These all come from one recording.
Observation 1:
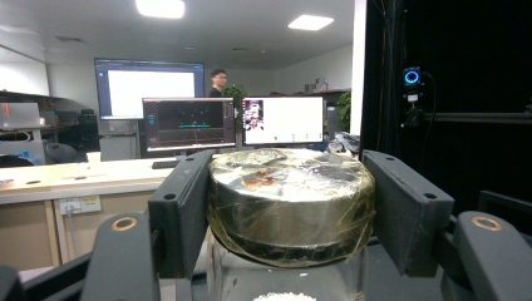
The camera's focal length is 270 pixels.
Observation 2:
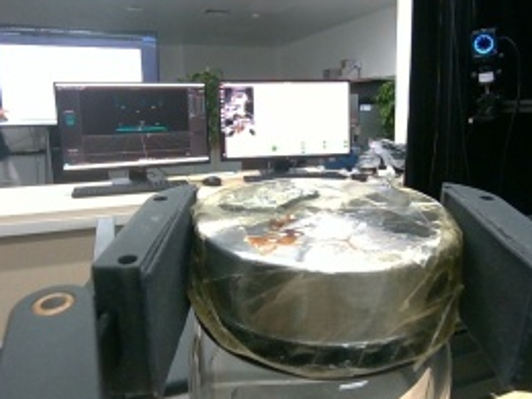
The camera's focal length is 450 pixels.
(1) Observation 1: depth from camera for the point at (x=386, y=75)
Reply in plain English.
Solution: The range from the camera to the point at (x=386, y=75) is 1155 mm.
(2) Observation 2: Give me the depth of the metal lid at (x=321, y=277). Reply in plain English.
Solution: The metal lid at (x=321, y=277) has a depth from the camera of 72 mm.
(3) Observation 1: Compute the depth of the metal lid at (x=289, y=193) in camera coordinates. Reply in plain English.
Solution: The estimated depth of the metal lid at (x=289, y=193) from the camera is 76 mm.
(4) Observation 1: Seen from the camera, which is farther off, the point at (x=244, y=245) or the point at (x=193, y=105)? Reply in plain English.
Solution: Looking at the point at (x=244, y=245) and the point at (x=193, y=105), the one further back is the point at (x=193, y=105).
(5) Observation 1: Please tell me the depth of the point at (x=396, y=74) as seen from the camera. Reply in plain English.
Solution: The scene depth at the point at (x=396, y=74) is 1145 mm.
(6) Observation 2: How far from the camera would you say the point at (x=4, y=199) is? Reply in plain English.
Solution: Along the camera's viewing axis, the point at (x=4, y=199) is 1523 mm out.
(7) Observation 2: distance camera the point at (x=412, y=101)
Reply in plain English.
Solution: In camera coordinates, the point at (x=412, y=101) has a depth of 1234 mm.
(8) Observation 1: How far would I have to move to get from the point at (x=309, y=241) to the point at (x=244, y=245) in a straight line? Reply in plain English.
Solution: From the point at (x=309, y=241) to the point at (x=244, y=245) it is 19 mm.
